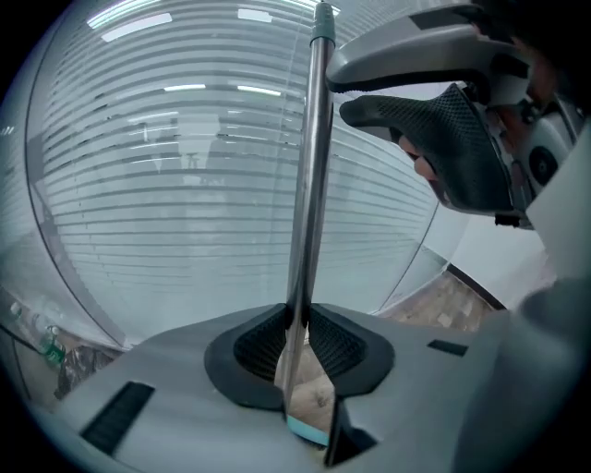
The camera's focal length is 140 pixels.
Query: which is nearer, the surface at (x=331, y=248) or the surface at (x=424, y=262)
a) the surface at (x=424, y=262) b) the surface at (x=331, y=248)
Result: b
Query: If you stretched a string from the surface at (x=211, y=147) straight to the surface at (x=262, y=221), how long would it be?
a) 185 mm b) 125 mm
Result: b
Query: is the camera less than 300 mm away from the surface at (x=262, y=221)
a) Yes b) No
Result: a
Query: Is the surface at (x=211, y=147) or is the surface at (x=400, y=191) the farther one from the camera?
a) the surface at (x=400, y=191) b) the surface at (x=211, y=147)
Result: a
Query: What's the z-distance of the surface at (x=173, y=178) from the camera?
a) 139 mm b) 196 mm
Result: a
